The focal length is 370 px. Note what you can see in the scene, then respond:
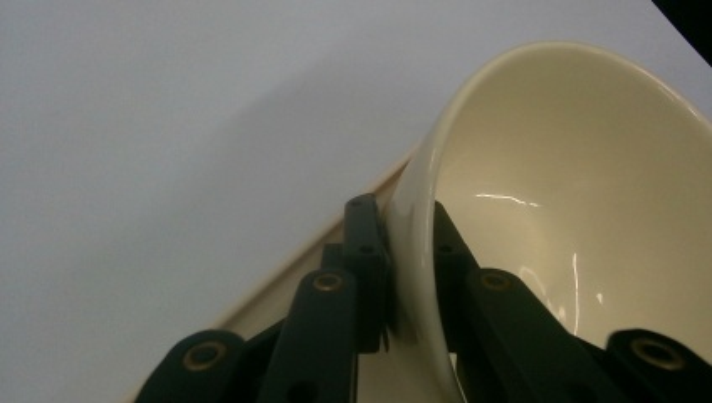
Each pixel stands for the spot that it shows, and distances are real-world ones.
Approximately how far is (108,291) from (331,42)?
11.6cm

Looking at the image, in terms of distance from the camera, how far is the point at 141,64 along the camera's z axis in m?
0.118

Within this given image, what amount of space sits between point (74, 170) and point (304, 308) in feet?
0.286

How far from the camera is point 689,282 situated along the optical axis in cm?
12.0

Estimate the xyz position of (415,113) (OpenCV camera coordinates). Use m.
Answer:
(0.025, -0.037, 0.152)

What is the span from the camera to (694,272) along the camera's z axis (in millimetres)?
118

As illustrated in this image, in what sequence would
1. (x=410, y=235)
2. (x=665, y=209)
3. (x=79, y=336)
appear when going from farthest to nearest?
(x=665, y=209)
(x=79, y=336)
(x=410, y=235)

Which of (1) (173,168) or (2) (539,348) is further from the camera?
(1) (173,168)

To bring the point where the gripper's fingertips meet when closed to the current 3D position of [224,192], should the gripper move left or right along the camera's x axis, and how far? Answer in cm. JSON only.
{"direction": "left", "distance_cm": 5.2}

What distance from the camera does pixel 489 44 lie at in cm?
18.0

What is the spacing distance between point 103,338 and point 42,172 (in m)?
0.049

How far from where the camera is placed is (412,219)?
0.075m

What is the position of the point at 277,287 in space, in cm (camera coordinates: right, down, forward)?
(-2.4, 2.7, 11.4)

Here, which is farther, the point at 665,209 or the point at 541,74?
the point at 665,209

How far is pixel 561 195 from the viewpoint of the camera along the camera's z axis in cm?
14.5

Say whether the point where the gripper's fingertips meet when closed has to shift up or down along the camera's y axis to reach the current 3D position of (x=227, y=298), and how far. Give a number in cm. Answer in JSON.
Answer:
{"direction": "down", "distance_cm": 2.1}

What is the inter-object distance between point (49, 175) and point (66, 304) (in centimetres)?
3.6

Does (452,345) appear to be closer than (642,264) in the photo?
Yes

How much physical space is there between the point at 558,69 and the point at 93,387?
0.151 metres

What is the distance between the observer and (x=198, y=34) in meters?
0.127

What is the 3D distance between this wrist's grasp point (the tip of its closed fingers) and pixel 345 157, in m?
0.035

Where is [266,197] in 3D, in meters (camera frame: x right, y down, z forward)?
(-0.030, -0.002, 0.121)

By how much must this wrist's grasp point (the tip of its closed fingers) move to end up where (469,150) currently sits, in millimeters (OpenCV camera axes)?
(32, -26, 20)

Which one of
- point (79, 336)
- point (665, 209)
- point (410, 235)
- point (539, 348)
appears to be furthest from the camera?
point (665, 209)

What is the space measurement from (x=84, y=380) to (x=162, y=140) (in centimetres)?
6.9

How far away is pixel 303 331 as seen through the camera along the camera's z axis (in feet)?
0.189

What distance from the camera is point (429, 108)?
15.5 cm
